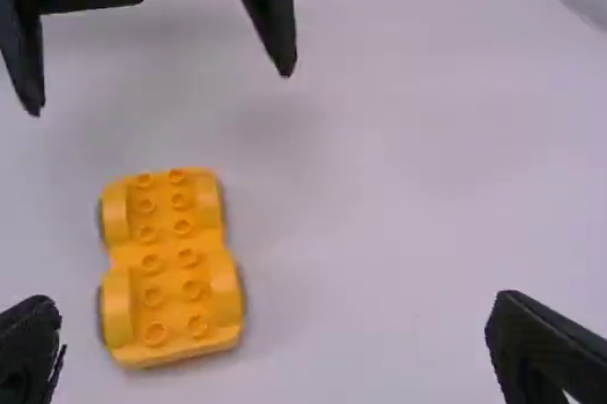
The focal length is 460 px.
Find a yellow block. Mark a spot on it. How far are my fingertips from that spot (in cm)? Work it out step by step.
Where the fingertips would meet: at (276, 319), depth ~ 9.5 cm
Yellow block: at (170, 300), depth ~ 19.2 cm
Forward = object depth - fingertip depth = 19.2 - 9.5 = 9.7 cm
Right of the fingertips ~ -4.4 cm
Down from the fingertips ~ 2.8 cm
Straight-line distance = sqrt(forward**2 + right**2 + down**2) = sqrt(9.7**2 + (-4.4)**2 + 2.8**2) = 11.0 cm
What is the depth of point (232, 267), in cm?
19.2
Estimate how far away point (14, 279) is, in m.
0.216
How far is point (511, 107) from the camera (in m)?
0.334
